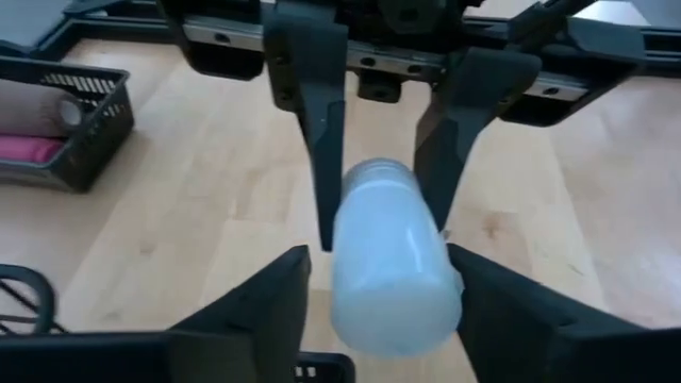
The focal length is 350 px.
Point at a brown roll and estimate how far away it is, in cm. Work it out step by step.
Pixel: (40, 111)
Opposite edges: (39, 136), (42, 86)
Apparent size = sqrt((42 - 39)^2 + (136 - 86)^2) = 50 px
True size ≈ 3.7 cm
Distance = focal length * true size / apparent size = 350 * 3.7 / 50 = 25.9 cm
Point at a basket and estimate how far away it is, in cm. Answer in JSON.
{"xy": [96, 84], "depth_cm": 30.3}
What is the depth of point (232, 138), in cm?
32.1
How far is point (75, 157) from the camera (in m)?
0.26
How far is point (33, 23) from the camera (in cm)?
39.4
